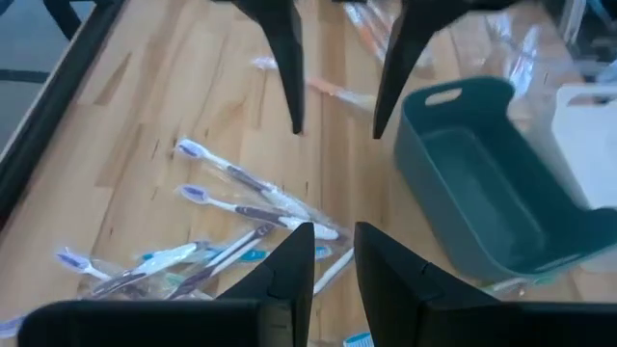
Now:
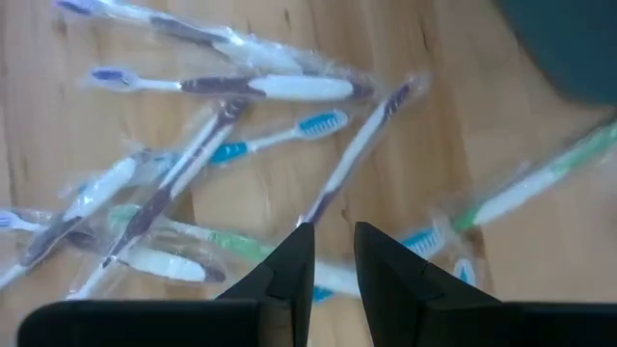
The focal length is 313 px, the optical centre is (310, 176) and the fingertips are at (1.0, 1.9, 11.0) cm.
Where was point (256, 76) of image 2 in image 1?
[284, 215]
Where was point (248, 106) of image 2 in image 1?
[272, 230]
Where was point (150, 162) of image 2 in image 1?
[202, 250]
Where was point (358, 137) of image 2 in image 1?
[335, 264]
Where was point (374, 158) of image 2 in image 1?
[342, 280]
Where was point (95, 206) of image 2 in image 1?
[156, 270]
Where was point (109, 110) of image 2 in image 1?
[183, 211]
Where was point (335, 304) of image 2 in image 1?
out of view
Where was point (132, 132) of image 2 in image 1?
[193, 228]
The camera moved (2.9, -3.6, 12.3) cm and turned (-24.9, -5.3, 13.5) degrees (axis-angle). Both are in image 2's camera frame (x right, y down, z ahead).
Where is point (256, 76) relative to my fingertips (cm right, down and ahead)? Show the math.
Match in image 1: (284, 215)
Lens distortion: small
Without the rotation = (284, 215) rotated by (24.9, 5.3, -13.5) degrees = (306, 79)
Disparity in x = 306 − 256 = 50 px
Pixels from centre = 306 − 310 = -4 px
Depth = (focal length × move right − pixels from centre × move ahead) / disparity = (313 × 2.9 − (-4) × 12.3) / 50 = (907.7 − (-49.2)) / 50 = 956.9 / 50 = 19.1 cm
Right of the camera = (x − centre x) × depth / focal length = (256 − 310) × 19.1 / 313 = -3.3 cm
Down from the camera = (y − centre y) × depth / focal length = (76 − 176) × 19.1 / 313 = -6.1 cm
From the fingertips = (right, down, depth) − fingertips = (-3.3, -6.1, 19.1) − (1.0, 1.9, 11.0) = (-4.3, -8.0, 8.1) cm
Between the fingers? no
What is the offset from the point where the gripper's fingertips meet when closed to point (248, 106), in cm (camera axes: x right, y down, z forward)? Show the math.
Match in image 1: (272, 230)
Lens distortion: small
Without the rotation = (272, 230) rotated by (24.9, 5.3, -13.5) degrees = (298, 97)
Disparity in x = 298 − 248 = 50 px
Pixels from centre = 298 − 310 = -12 px
Depth = (focal length × move right − pixels from centre × move ahead) / disparity = (313 × 2.9 − (-12) × 12.3) / 50 = (907.7 − (-147.6)) / 50 = 1055.3 / 50 = 21.1 cm
Right of the camera = (x − centre x) × depth / focal length = (248 − 310) × 21.1 / 313 = -4.2 cm
Down from the camera = (y − centre y) × depth / focal length = (106 − 176) × 21.1 / 313 = -4.7 cm
From the fingertips = (right, down, depth) − fingertips = (-4.2, -4.7, 21.1) − (1.0, 1.9, 11.0) = (-5.2, -6.6, 10.1) cm
Between the fingers? no
